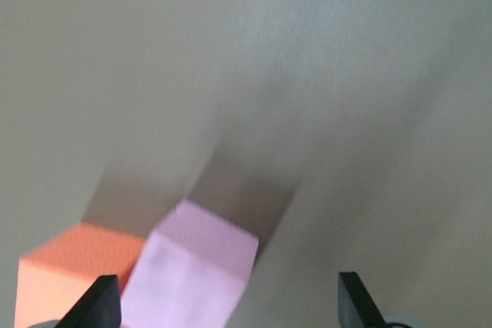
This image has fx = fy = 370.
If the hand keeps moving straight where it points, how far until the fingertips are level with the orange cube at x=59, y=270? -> 5.3 cm
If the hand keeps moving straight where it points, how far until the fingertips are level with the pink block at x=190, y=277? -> 3.6 cm
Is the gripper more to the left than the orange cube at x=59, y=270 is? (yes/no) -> no
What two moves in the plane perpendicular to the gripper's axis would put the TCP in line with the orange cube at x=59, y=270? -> left: 10.5 cm; down: 2.2 cm
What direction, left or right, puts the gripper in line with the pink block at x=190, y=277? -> left
